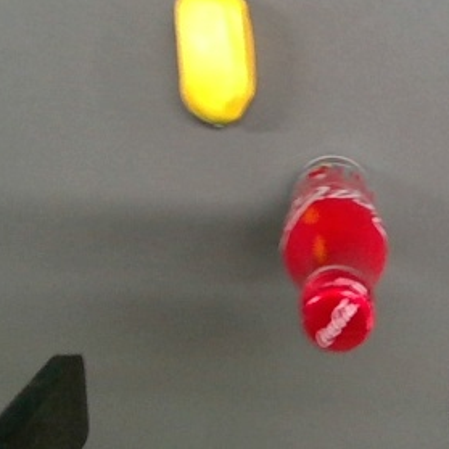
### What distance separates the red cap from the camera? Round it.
around 21 centimetres

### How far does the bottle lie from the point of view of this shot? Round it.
around 26 centimetres

